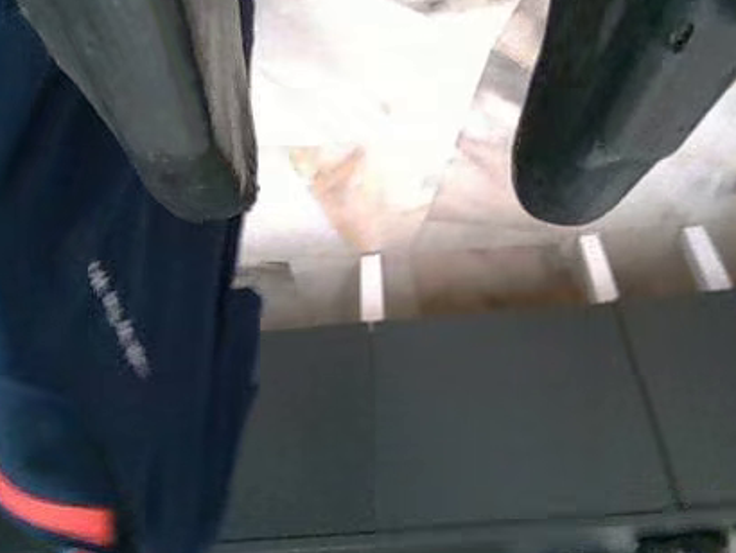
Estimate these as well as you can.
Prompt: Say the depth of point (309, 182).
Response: I'd say 119.0 centimetres.

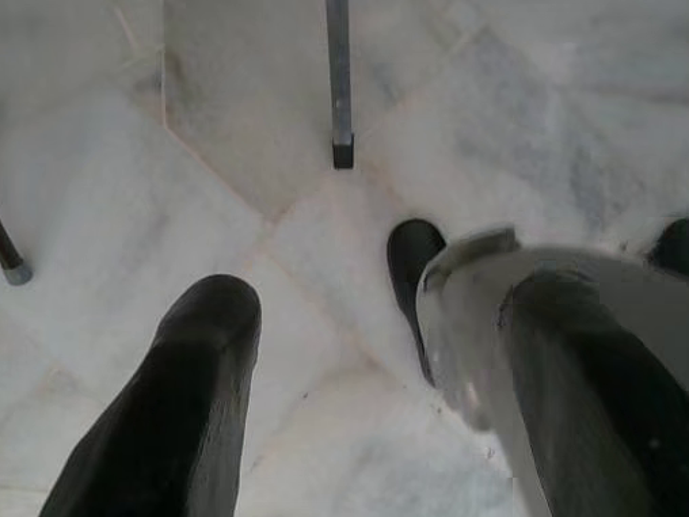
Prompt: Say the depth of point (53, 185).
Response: I'd say 59.8 centimetres.

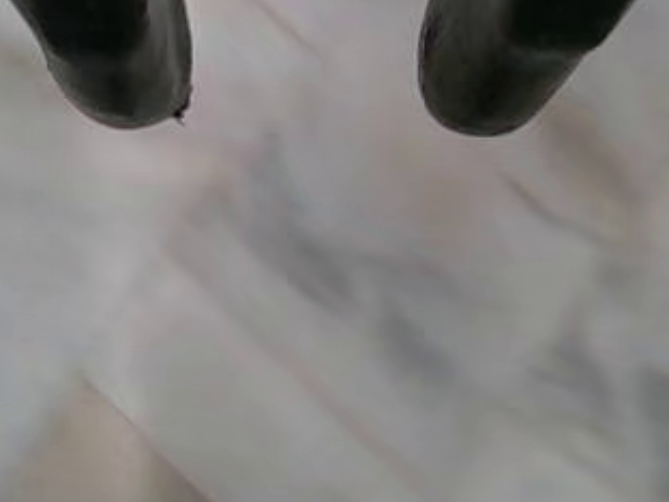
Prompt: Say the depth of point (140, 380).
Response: I'd say 64.4 centimetres.

